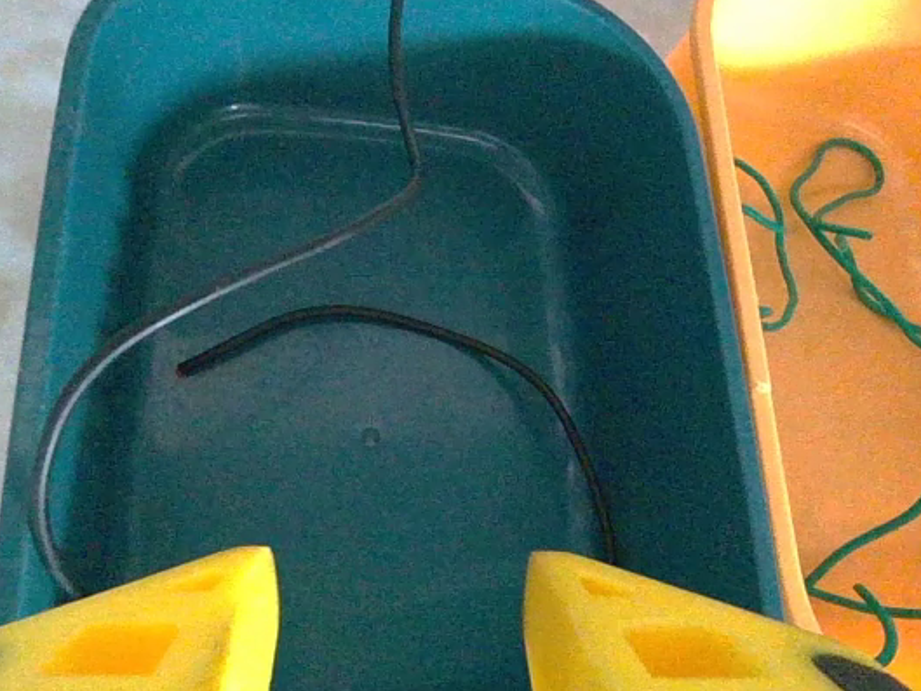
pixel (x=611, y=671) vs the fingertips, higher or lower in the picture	Lower
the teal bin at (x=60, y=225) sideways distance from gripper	Left by 0.071 meters
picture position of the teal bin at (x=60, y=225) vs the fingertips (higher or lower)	Higher
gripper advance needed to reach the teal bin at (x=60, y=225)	0.067 meters
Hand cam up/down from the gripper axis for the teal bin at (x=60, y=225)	Up
